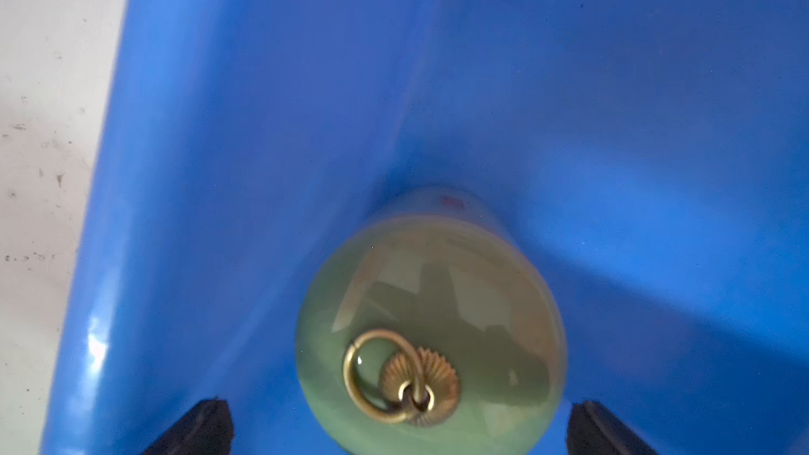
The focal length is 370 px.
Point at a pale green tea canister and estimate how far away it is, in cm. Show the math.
Location: (430, 306)
Edges: (330, 436), (533, 266)
Size in the image = √((533 − 330)² + (436 − 266)²) = 265 px
Actual size ≈ 7.5 cm
Distance from the camera = focal length × actual size ÷ size in the image = 370 × 7.5 ÷ 265 = 10.5 cm
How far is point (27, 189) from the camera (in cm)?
21.8
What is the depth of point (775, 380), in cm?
18.0
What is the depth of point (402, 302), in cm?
9.6
